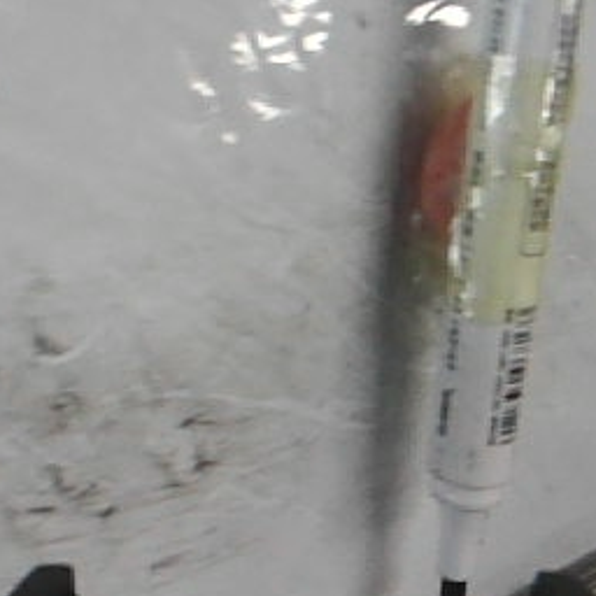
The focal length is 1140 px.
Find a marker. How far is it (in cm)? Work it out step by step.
Position in the image: (504, 220)
Opposite edges: (458, 203), (550, 217)
Apparent span = √((550 − 458)² + (217 − 203)²) = 93 px
Real span ≈ 1.5 cm
Distance = focal length × real span ÷ apparent span = 1140 × 1.5 ÷ 93 = 18.4 cm
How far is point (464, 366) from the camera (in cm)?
19.7
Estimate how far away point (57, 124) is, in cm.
16.1
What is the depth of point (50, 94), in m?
0.160
